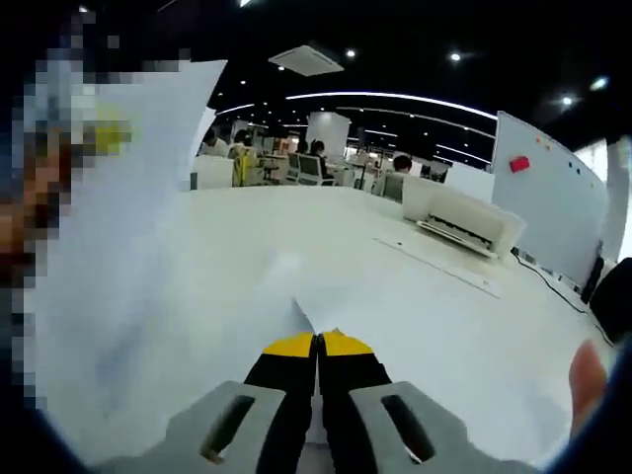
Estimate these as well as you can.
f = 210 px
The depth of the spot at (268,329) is 15.7 centimetres.
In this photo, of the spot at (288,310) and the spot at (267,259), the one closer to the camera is the spot at (288,310).
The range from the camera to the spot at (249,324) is 15.6 centimetres.
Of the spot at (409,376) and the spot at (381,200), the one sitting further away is the spot at (381,200).
